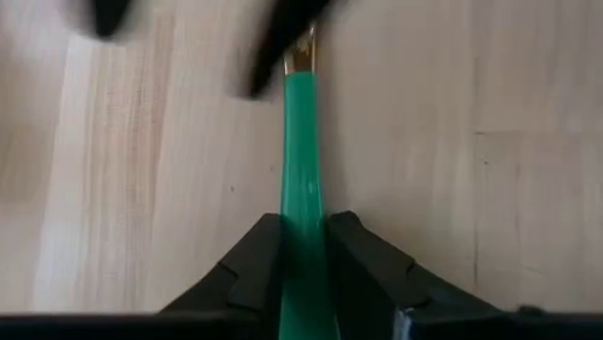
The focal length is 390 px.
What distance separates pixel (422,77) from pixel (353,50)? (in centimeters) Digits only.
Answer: 2.0
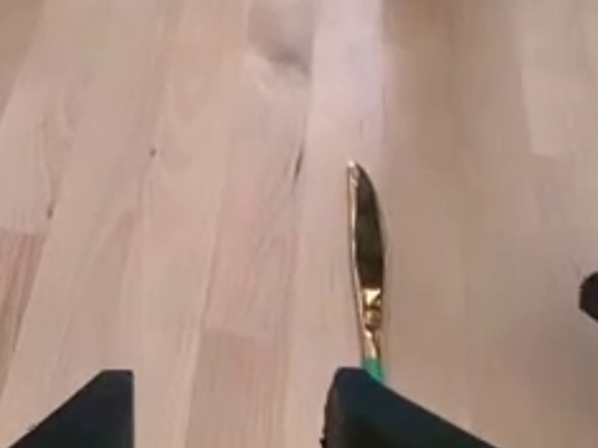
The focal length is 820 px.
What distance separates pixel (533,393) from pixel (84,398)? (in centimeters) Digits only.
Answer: 39.3
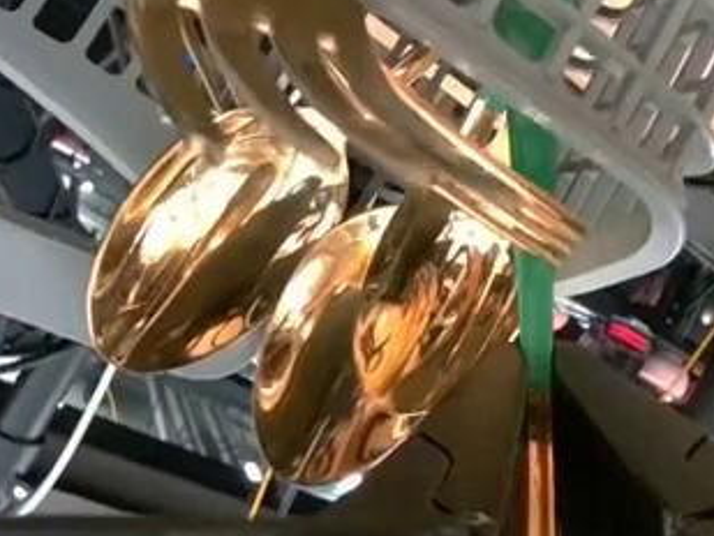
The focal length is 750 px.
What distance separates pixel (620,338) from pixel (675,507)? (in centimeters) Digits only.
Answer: 243.2
